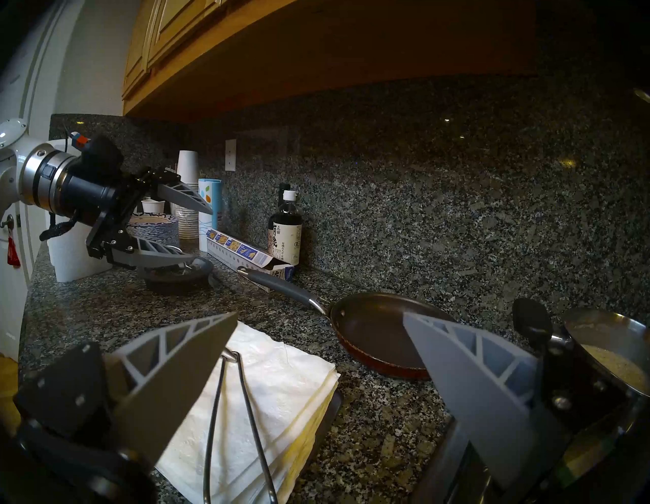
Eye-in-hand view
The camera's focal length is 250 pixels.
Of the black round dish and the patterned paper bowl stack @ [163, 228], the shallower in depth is the black round dish.
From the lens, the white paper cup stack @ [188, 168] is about 77 centimeters away.
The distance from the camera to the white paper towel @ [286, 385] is 22 centimeters.
